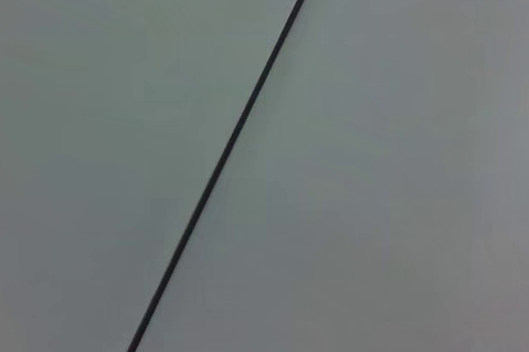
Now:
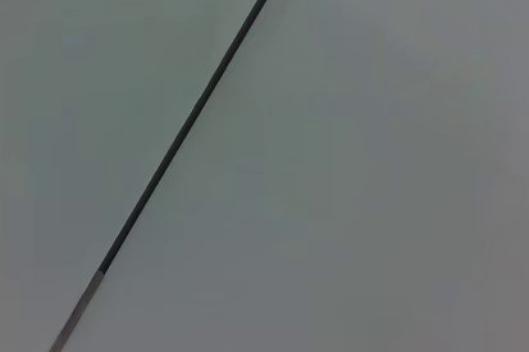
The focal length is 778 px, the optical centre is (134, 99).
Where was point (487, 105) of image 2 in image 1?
[427, 282]
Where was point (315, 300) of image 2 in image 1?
out of view
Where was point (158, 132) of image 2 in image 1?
[116, 334]
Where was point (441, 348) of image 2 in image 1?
out of view
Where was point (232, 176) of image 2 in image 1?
out of view
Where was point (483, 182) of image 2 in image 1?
out of view
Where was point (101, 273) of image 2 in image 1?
out of view
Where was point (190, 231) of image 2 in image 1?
out of view
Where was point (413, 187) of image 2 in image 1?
out of view
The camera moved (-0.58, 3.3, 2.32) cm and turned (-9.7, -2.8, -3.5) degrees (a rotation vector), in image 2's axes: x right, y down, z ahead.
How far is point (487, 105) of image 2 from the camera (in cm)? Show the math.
Match in image 1: (427, 282)
Lens distortion: small
With the camera's turn undone = (427, 282) rotated by (9.7, 2.8, 3.5) degrees = (455, 168)
Parallax in y = 168 − 105 = 63 px
Pixels from centre = 168 − 99 = 69 px
Depth = (focal length × move down − pixels from centre × move ahead) / parallax = (778 × 3.3 − 69 × 2.32) / 63 = (2567.4 − 160.08) / 63 = 2407.32 / 63 = 38.2 cm
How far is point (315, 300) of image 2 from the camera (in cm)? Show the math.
Match in image 1: out of view, so can't triangulate
Depth by eye ≈ 36.6 cm
